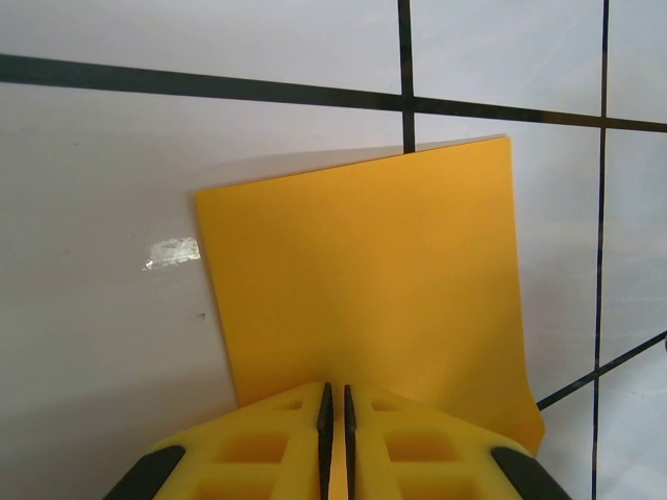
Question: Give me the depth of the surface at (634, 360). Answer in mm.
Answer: 187mm

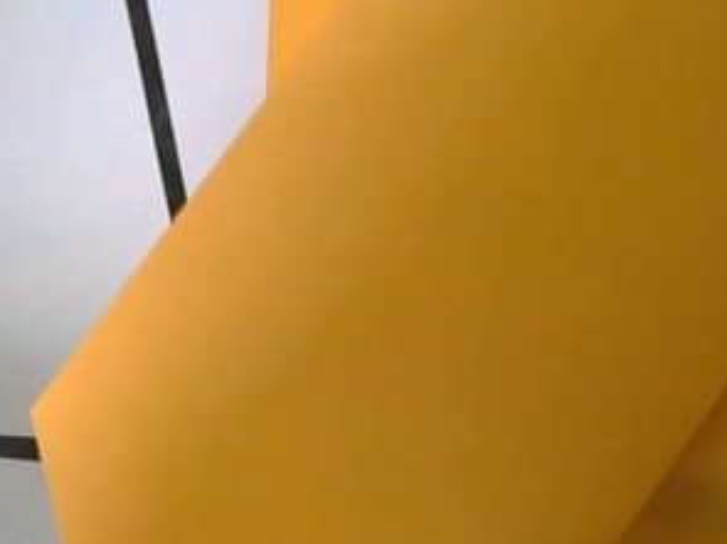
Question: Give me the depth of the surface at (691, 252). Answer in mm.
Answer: 69mm

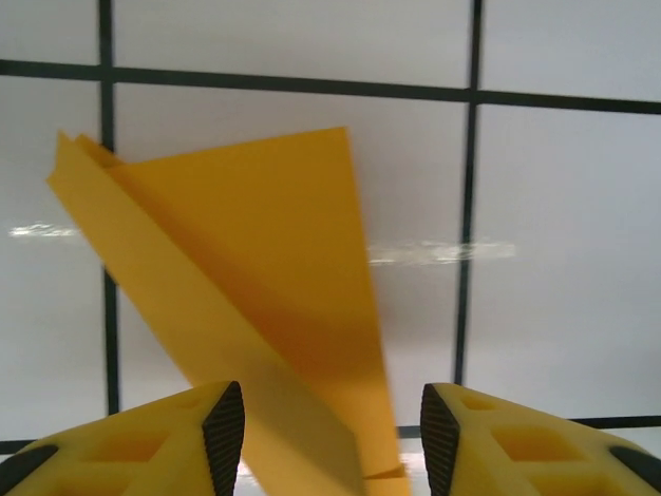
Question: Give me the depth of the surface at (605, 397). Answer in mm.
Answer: 134mm

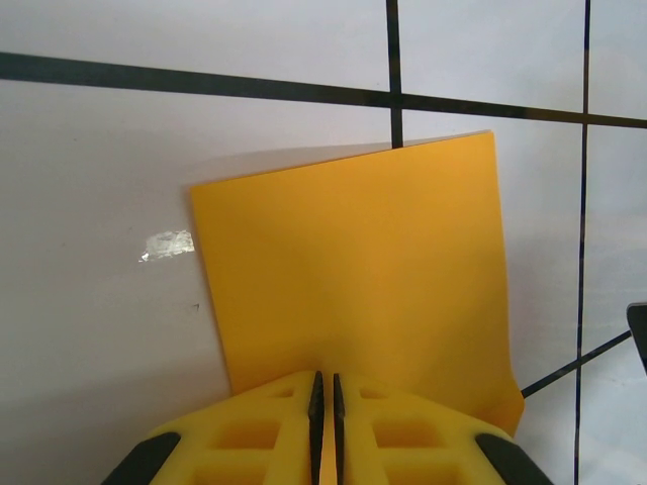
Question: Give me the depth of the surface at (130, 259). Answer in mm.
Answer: 71mm

